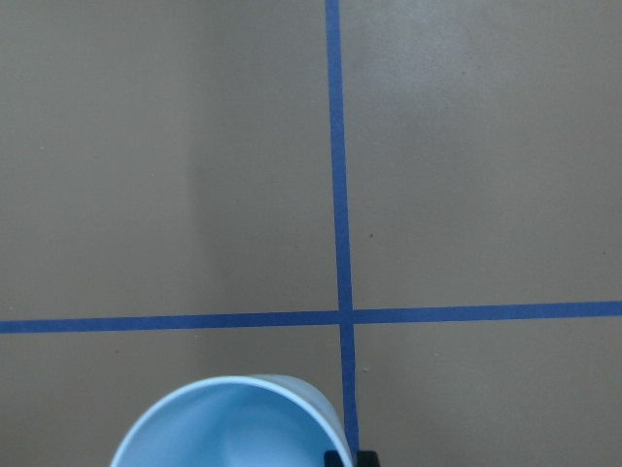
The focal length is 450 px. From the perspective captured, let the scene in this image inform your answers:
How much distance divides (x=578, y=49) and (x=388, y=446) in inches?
12.00

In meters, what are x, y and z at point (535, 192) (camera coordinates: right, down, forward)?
(0.154, -0.027, 0.307)

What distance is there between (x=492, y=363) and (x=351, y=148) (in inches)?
7.05

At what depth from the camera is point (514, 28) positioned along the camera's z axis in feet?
1.020

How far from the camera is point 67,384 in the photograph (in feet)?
1.139

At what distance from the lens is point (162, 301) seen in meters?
0.339

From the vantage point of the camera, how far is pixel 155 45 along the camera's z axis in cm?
34.4

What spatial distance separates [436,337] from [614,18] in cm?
24.9

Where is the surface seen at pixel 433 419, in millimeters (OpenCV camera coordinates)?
(86, 131, 313)

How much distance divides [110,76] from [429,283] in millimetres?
288

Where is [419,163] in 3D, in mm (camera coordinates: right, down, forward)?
(77, -48, 317)

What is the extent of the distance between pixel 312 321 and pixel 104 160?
7.96 inches

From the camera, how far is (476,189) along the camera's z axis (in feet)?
1.024

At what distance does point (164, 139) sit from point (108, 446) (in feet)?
0.782

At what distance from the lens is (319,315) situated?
1.062ft

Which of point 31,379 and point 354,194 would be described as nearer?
point 354,194

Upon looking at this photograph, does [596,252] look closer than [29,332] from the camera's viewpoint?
Yes

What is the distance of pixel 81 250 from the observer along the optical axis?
1.141ft

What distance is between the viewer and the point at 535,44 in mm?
309

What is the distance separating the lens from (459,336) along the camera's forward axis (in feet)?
1.022

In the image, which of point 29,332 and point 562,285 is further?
point 29,332
